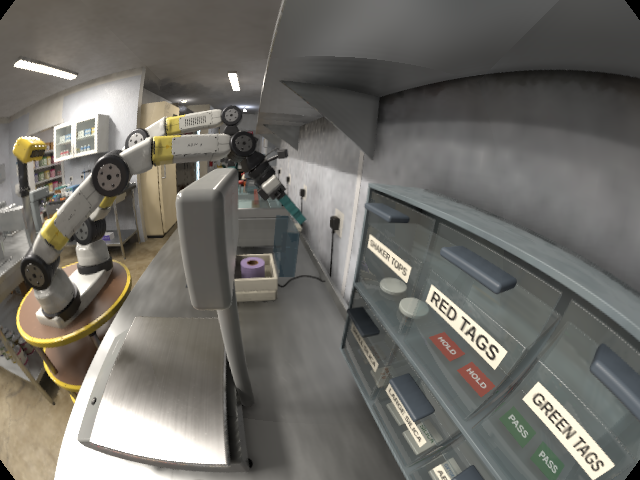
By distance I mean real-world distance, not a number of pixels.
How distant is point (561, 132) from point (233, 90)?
548.8 cm

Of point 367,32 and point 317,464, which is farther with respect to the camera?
point 317,464

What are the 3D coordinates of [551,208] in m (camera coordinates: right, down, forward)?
(0.236, -0.032, 0.153)

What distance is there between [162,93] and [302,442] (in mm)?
5821

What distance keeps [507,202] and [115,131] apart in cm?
403.1

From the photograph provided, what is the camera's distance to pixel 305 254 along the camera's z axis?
1.040m

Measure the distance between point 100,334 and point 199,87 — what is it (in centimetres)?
482.1

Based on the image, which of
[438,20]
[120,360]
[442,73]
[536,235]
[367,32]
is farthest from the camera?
[120,360]

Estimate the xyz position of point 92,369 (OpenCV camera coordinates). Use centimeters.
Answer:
(-54.5, 31.0, 30.4)

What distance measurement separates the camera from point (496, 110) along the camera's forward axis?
0.200 meters

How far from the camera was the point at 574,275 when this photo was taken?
8.0 cm

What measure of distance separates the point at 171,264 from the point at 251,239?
0.373 m

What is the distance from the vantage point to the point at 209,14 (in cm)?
121.1

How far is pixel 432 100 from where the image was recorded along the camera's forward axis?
1.007ft

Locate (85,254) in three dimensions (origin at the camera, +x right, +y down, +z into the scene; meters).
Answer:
(-0.866, 0.054, 0.552)

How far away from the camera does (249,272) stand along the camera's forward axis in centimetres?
68.1

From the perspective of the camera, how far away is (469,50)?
0.157m

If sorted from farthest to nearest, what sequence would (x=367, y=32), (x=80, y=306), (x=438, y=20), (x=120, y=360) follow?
1. (x=80, y=306)
2. (x=120, y=360)
3. (x=367, y=32)
4. (x=438, y=20)

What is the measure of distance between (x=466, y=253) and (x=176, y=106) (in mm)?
4522

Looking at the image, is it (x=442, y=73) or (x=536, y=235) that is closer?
(x=536, y=235)

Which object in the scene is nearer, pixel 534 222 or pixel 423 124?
pixel 534 222

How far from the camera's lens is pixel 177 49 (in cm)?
177.3

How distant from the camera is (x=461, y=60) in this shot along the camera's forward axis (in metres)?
0.187
